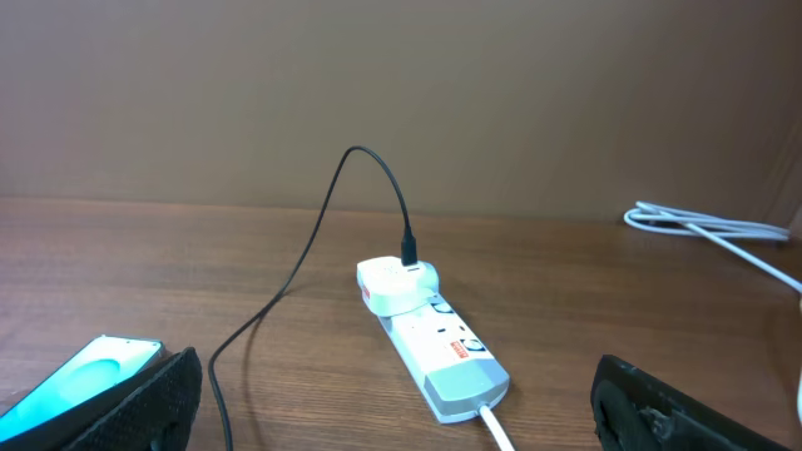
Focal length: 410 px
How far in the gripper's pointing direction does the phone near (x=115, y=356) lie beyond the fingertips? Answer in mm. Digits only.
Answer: 189
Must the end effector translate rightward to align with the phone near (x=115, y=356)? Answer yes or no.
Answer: no
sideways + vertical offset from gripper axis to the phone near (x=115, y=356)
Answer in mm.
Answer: 239 to the left, then 172 down
